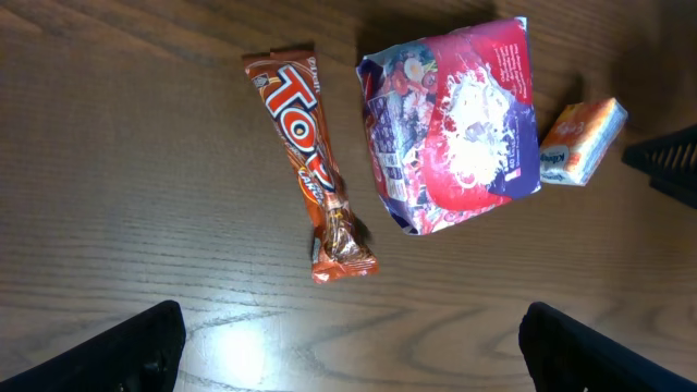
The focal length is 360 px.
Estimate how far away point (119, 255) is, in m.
0.24
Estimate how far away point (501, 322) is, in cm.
36.4
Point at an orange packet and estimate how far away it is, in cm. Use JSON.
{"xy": [281, 71], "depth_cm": 23.4}
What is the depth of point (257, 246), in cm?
27.3
